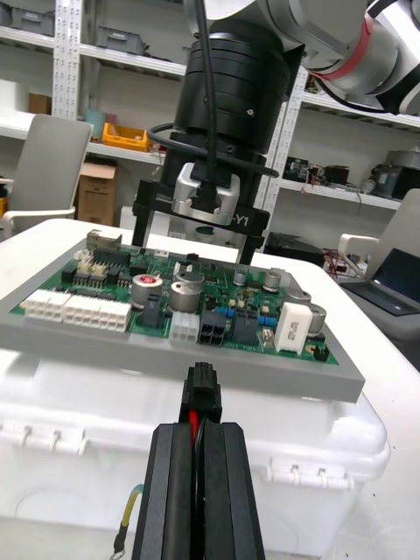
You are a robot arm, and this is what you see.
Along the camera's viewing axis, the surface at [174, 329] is 17.5cm out.
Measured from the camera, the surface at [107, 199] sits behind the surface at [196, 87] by 208.5cm.
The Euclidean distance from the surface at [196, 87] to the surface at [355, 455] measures 28.3cm.
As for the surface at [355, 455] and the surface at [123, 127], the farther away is the surface at [123, 127].
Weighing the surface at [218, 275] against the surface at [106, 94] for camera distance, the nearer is the surface at [218, 275].
